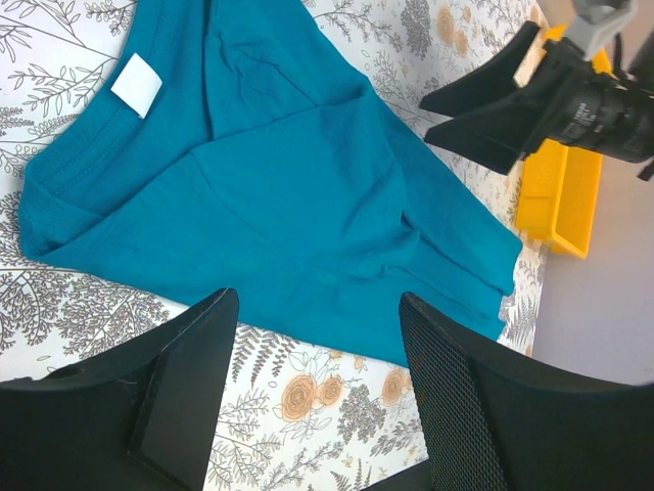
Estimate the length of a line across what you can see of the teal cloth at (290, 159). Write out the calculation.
Physical size ≈ 22.5 cm
Endpoints: (242, 320), (327, 40)
Apparent size = √((327 − 242)² + (320 − 40)²) = 293 px
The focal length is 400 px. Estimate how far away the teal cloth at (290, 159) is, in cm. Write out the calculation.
Depth = focal length × physical size / apparent size = 400 × 22.5 / 293 = 30.7 cm
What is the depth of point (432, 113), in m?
0.444
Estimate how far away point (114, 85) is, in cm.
21.0
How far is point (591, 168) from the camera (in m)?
0.782
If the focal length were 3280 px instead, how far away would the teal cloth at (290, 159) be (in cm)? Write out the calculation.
Depth = focal length × physical size / apparent size = 3280 × 22.5 / 293 = 251.9 cm
